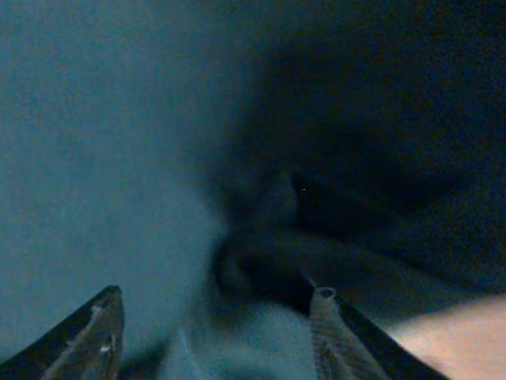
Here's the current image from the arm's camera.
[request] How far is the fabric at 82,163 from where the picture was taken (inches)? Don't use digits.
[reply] Six inches.
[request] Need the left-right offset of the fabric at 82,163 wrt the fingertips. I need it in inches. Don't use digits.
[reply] Two inches to the left.
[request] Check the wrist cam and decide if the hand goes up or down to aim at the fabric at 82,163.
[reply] Up.
